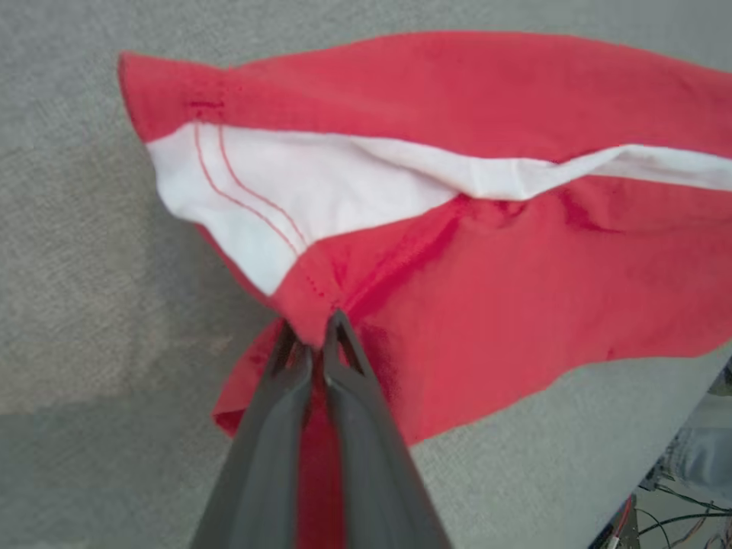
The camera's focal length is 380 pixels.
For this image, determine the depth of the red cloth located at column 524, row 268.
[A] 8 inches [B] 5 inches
[A]
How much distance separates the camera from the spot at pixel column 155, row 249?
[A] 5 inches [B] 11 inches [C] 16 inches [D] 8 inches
[A]
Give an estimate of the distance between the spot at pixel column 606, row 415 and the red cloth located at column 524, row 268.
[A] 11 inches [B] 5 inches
[B]
